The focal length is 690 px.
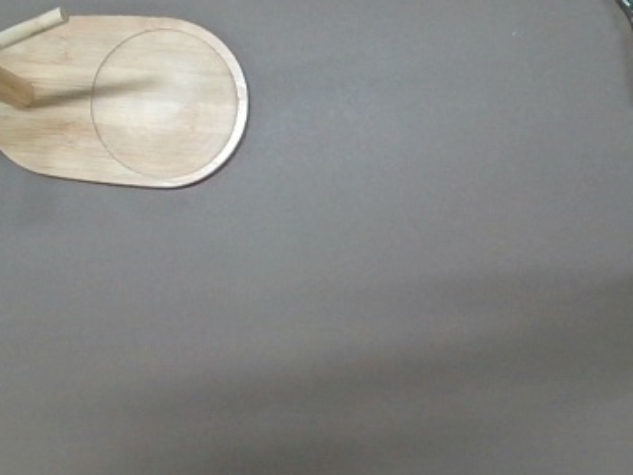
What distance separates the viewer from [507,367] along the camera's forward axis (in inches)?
22.62

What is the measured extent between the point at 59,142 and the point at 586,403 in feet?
1.59

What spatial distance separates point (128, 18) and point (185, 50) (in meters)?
0.05

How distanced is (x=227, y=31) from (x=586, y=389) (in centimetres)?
41.9

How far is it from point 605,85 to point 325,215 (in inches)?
9.86

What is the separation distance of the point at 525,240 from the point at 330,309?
170 mm

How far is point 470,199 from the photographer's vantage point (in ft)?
1.87

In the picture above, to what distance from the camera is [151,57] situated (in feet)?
1.81

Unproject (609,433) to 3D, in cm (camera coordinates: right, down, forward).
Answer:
(24.6, 16.5, 57.8)

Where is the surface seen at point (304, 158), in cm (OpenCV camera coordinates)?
(-1.1, -6.4, 56.6)

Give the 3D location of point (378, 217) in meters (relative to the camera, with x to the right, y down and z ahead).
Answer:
(0.050, -0.016, 0.569)

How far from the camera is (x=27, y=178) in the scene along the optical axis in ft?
1.84

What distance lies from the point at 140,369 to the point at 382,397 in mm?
203

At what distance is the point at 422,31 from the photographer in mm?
566

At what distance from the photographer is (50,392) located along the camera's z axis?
1.858 feet

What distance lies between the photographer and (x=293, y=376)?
1.873 ft

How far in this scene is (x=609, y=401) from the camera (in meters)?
0.58

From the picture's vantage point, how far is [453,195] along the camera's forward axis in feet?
1.87
